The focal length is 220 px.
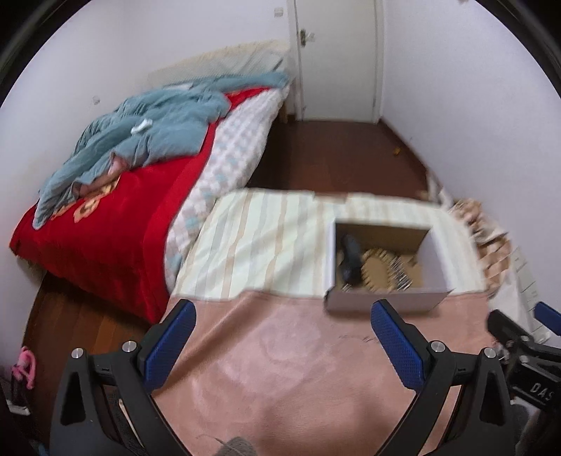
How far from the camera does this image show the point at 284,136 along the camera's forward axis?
70.68 inches

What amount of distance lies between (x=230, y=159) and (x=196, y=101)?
48.8 centimetres

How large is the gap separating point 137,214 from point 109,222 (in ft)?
0.317

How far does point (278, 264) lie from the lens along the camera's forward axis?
33.8 centimetres

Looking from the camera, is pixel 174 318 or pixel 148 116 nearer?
pixel 174 318

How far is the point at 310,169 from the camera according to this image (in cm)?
139.0

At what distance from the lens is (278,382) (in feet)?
0.770

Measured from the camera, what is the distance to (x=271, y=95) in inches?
47.77

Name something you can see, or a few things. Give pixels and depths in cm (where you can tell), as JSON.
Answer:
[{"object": "white cardboard box", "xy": [357, 301], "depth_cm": 26.2}, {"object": "thin silver chain", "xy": [367, 339]}, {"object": "red cover", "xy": [98, 228], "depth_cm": 39.2}, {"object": "wooden bead bracelet", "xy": [380, 268]}, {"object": "black watch", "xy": [350, 259], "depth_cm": 29.9}]

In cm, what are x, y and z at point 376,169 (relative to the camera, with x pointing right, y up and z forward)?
(66.5, 48.4, 136.6)

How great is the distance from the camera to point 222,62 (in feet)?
5.036

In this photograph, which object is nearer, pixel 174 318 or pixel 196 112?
pixel 174 318

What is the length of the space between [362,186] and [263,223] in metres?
1.016

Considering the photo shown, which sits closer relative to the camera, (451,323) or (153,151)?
(451,323)

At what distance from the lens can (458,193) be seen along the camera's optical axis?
907 millimetres

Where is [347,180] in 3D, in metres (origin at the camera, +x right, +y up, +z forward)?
(0.421, 0.369, 1.294)

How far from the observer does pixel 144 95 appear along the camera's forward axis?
2.558 feet

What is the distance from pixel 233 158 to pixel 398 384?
0.666 metres
